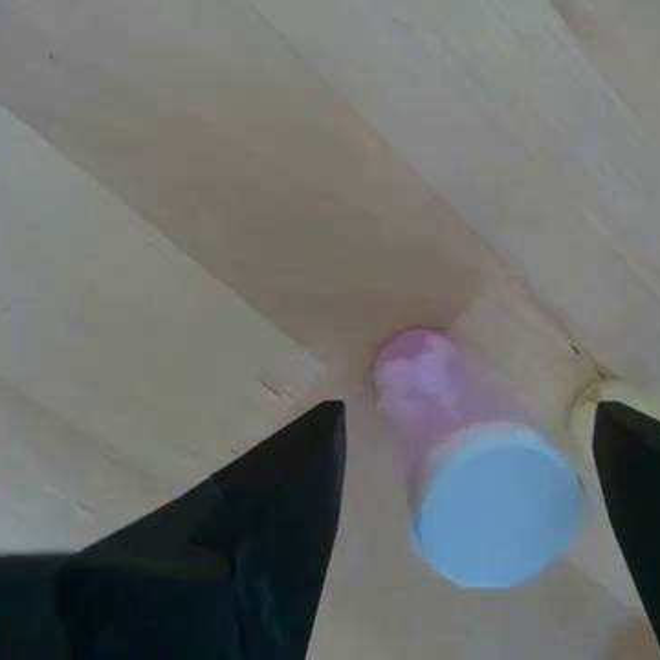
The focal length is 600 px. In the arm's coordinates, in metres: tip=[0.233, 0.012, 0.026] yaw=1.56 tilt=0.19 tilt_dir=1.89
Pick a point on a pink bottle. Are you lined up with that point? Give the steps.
Pink bottle: pixel (497, 494)
Going straight down, the gripper lands at: (477, 428)
Offset right in the picture ≈ -0.003 m
Offset up in the picture ≈ 0.001 m
Picture right, in the arm's axes = (cos(yaw), sin(yaw)) = (cos(1.56), sin(1.56)) = (0.011, 1.000)
Picture up, in the arm's axes = (-sin(yaw), cos(yaw)) = (-1.000, 0.011)
Move = offset right × picture right + offset up × picture up = -0.003 × (0.011, 1.000) + 0.001 × (-1.000, 0.011) = (-0.001, -0.003) m
Goal = tip + move = (0.233, 0.012) + (-0.001, -0.003) = (0.232, 0.009) m
Length of the move = √((-0.001)² + (-0.003)²) = 0.003 m
Lined up (within 0.02 m)? 0.003 < 0.02, so yes
